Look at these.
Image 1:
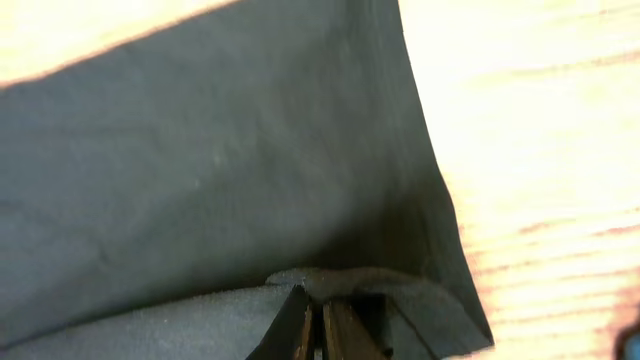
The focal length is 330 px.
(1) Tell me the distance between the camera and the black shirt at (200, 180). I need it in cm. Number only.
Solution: 22
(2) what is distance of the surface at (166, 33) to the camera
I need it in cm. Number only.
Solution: 24
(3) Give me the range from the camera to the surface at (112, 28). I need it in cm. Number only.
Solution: 25
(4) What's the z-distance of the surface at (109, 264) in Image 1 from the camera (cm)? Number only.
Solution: 24
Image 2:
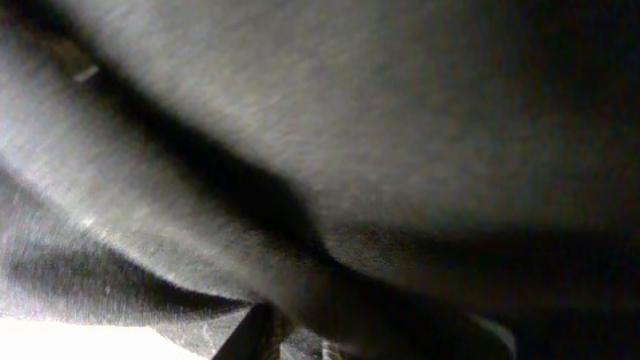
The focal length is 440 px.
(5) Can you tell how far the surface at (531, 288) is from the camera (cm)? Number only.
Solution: 7
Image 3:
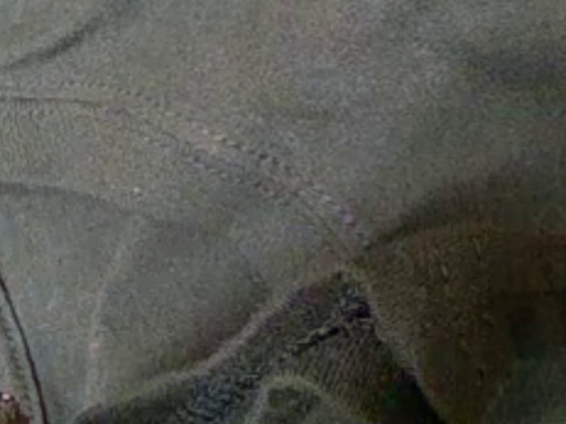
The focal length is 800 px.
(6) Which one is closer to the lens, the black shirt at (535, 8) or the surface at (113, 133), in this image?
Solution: black shirt at (535, 8)
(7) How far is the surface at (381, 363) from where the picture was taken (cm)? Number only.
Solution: 15
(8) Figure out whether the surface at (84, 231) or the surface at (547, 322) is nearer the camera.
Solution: surface at (547, 322)
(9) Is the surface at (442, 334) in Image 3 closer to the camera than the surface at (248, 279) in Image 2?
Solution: No
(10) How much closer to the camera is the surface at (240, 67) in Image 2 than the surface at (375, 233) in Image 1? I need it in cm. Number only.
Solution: 13
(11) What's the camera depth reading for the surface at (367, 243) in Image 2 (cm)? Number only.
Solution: 8
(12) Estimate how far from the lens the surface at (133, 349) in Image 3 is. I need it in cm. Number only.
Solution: 18
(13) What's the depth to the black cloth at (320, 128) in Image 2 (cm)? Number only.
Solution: 7
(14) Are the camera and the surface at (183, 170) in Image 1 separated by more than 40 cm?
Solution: No
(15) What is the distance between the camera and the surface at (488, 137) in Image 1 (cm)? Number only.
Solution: 19
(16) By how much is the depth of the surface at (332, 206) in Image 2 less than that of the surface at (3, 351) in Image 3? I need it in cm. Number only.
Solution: 12
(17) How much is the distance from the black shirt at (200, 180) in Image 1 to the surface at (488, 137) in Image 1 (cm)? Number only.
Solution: 19
